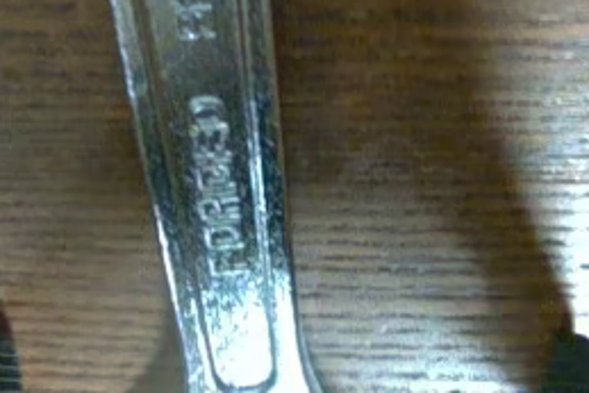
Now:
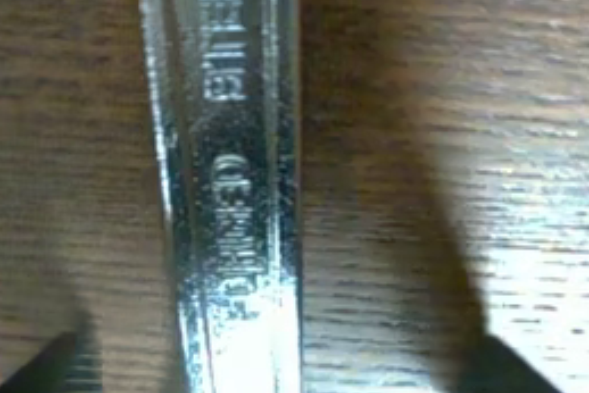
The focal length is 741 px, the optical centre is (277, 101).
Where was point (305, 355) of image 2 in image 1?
[302, 305]
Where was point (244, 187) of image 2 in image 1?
[222, 130]
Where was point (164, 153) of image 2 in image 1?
[136, 99]
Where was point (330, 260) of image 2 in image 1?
[322, 205]
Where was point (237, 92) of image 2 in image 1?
[207, 29]
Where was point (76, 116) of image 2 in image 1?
[46, 69]
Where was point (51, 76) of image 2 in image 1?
[17, 28]
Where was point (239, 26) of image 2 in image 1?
out of view
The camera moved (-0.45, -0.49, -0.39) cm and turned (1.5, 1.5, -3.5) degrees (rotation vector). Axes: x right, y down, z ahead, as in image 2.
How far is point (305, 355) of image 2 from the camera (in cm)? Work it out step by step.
Same point in image 1: (302, 305)
Lens distortion: small
With the camera's turn undone = (302, 305) rotated by (-1.5, -1.5, 3.5) degrees = (270, 327)
Parallax in x = 270 − 305 = -35 px
Pixels from centre = 270 − 277 = -7 px
Depth = (focal length × move right − pixels from centre × move ahead) ÷ parallax = (741 × (-0.45) − (-7) × (-0.39)) ÷ (-35) = (-333.45 − 2.73) ÷ (-35) = -336.18 ÷ (-35) = 9.6 cm
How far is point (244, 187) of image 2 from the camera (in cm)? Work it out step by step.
Same point in image 1: (222, 130)
Lens distortion: small
With the camera's turn undone = (222, 130) rotated by (-1.5, -1.5, 3.5) degrees = (200, 146)
Parallax in x = 200 − 244 = -44 px
Pixels from centre = 200 − 277 = -77 px
Depth = (focal length × move right − pixels from centre × move ahead) ÷ parallax = (741 × (-0.45) − (-77) × (-0.39)) ÷ (-44) = (-333.45 − 30.03) ÷ (-44) = -363.48 ÷ (-44) = 8.3 cm
